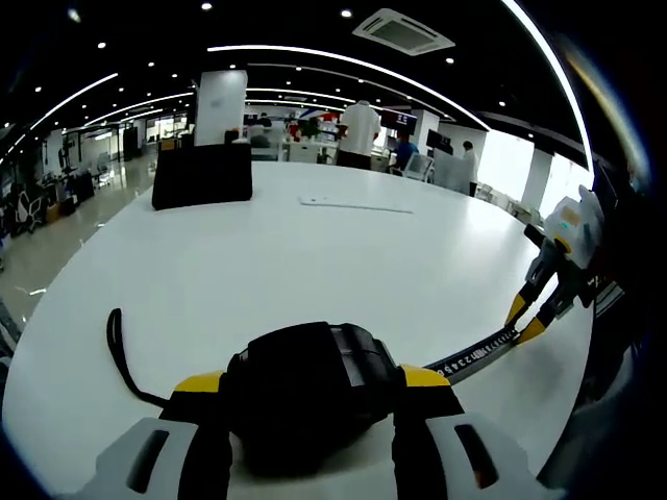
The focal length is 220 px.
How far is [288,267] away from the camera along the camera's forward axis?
0.862 ft

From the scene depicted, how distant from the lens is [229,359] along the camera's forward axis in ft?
0.495

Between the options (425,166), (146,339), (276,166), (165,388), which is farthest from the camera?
(425,166)

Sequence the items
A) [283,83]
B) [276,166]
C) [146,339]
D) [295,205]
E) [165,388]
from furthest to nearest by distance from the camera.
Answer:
[283,83]
[276,166]
[295,205]
[146,339]
[165,388]

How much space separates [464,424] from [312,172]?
831 millimetres

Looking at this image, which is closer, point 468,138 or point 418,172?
point 418,172

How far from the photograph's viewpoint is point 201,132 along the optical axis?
3.906 meters

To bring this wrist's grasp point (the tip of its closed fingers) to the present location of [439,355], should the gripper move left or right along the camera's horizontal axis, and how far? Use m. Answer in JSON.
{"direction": "right", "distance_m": 0.108}

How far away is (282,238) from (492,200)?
20.245 feet

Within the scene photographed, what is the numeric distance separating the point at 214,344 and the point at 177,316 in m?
0.052

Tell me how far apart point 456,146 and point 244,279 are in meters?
7.690

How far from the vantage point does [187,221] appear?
0.329 metres

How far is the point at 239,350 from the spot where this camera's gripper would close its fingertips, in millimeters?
83

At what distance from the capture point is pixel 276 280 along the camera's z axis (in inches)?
9.40

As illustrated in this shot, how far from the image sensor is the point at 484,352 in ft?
0.579

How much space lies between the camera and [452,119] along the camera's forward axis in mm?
4929

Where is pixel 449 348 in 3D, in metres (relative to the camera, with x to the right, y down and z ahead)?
(0.128, 0.084, 0.184)

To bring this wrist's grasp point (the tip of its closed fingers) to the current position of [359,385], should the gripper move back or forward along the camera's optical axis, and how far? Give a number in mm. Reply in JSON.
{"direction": "back", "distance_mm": 40}

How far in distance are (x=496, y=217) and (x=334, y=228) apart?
1.008 m

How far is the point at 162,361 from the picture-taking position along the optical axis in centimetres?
13.1

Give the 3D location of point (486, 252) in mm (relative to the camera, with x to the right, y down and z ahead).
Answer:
(381, -28, 411)

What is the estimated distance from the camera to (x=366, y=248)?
32.9cm

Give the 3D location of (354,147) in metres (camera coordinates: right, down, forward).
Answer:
(0.421, -1.504, 2.540)

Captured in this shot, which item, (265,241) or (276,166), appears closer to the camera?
(265,241)

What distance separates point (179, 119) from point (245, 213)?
6239 millimetres

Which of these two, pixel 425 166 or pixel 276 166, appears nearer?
pixel 276 166

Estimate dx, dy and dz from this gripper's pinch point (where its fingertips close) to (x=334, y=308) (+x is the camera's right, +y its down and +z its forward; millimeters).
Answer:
(8, -15, 100)
